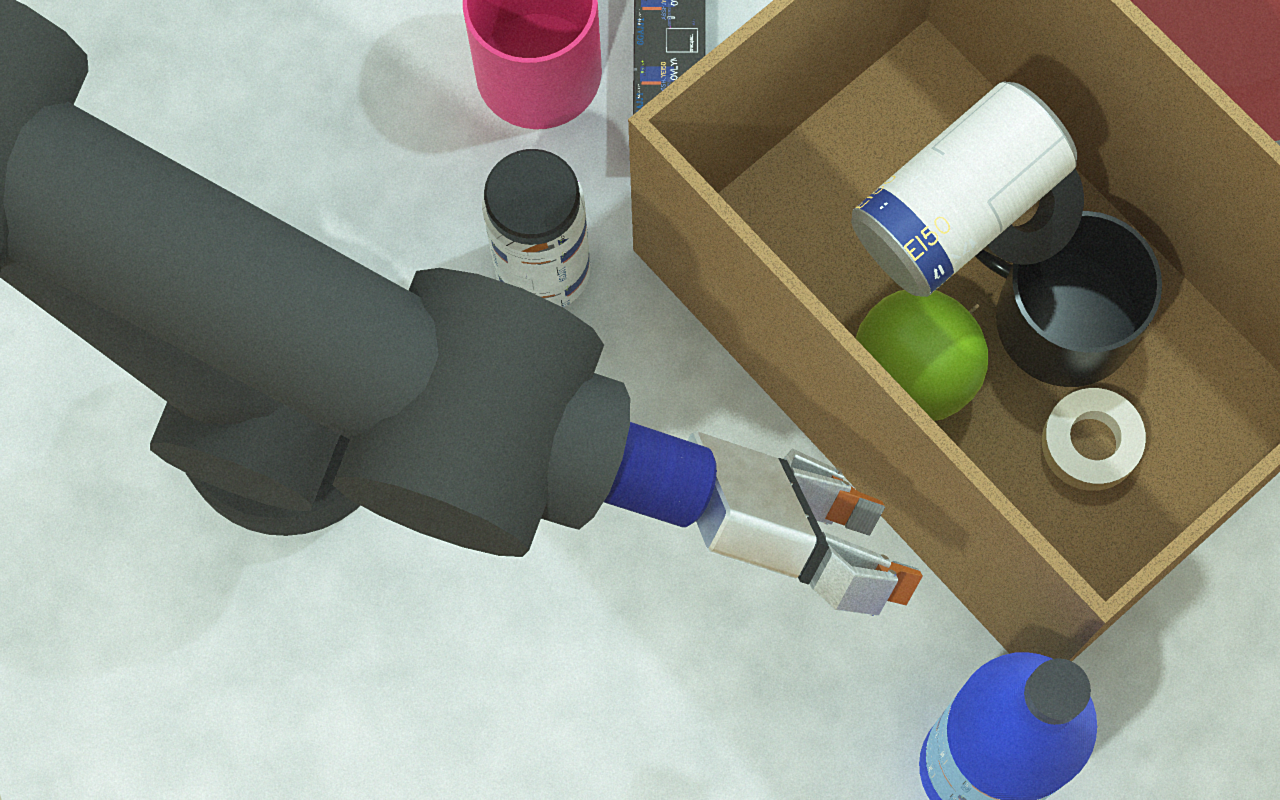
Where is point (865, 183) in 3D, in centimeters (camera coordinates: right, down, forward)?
(14.7, -14.1, 155.8)

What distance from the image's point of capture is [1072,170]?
4.548 feet

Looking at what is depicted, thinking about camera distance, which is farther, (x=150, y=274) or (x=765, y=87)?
(x=765, y=87)

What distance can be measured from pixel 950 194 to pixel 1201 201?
0.185 metres

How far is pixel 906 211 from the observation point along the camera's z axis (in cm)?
135.1

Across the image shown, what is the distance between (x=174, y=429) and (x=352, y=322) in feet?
0.919

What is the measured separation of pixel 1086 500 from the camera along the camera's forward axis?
149.9 centimetres

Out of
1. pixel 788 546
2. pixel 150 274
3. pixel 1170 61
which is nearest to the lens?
pixel 150 274

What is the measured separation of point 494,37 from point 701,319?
0.240 m

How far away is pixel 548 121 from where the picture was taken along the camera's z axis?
1563 millimetres

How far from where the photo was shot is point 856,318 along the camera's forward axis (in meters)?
1.533

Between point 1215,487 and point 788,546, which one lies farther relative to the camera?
point 1215,487

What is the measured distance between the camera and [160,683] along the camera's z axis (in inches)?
58.13

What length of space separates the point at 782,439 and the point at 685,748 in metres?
0.205

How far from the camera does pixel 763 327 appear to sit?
55.67 inches

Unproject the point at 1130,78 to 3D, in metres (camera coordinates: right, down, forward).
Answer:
(0.287, -0.188, 1.404)

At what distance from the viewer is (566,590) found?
1490mm
